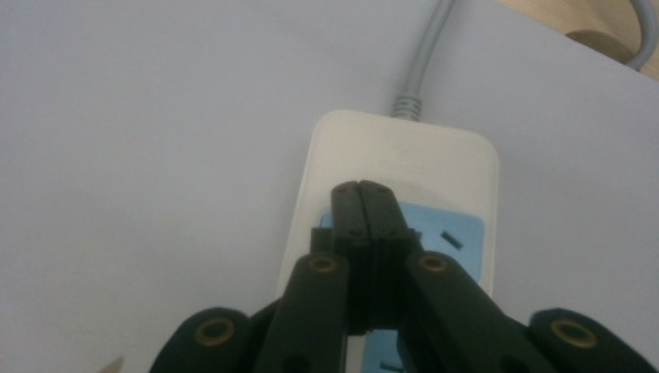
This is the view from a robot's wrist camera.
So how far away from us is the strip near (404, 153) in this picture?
~5.1 inches

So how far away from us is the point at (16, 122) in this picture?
~6.4 inches

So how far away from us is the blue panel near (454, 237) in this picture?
~4.7 inches

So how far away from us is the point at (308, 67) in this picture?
~6.8 inches

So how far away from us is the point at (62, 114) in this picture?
~6.5 inches

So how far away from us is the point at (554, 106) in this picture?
~6.6 inches

